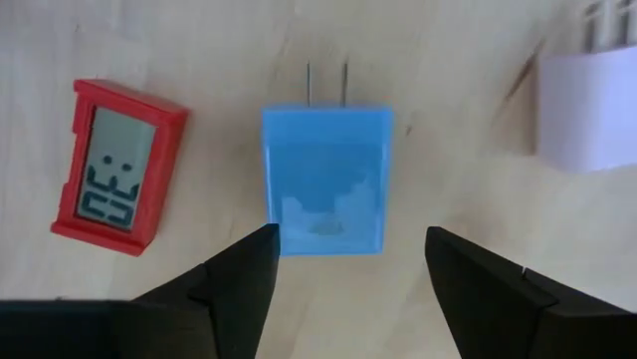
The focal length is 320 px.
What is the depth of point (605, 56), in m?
0.109
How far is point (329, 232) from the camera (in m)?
0.119
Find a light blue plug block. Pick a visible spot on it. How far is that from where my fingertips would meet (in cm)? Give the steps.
Where the fingertips would meet: at (351, 239), depth ≈ 11.0 cm
Light blue plug block: at (326, 179), depth ≈ 11.3 cm
Ahead = object depth - fingertip depth = 11.3 - 11.0 = 0.3 cm
Right of the fingertips ≈ -0.8 cm
Down from the fingertips ≈ -2.0 cm
Distance = √(ahead² + right² + down²) = √(0.3² + (-0.8)² + (-2.0)²) = 2.2 cm
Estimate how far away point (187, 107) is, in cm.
13.0
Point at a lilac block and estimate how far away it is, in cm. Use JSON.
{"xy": [589, 114], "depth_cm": 11.5}
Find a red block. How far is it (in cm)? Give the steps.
Location: (117, 167)
Edge pixels: (92, 243), (133, 90)
Size in the image = √((133 - 92)² + (243 - 90)²) = 158 px
Physical size ≈ 6.2 cm
Depth = focal length × physical size / size in the image = 320 × 6.2 / 158 = 12.6 cm
